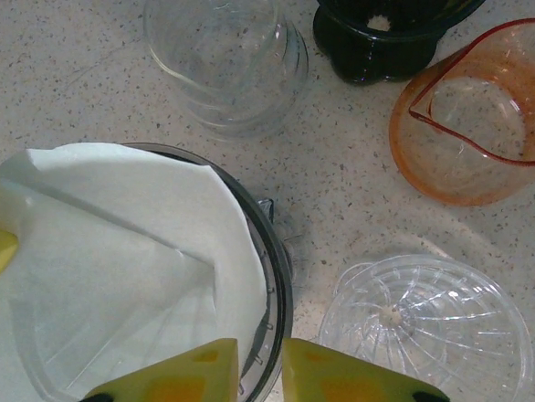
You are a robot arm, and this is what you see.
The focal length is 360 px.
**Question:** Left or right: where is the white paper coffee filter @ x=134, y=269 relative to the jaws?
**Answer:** left

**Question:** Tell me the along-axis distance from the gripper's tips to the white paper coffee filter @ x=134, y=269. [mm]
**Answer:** 57

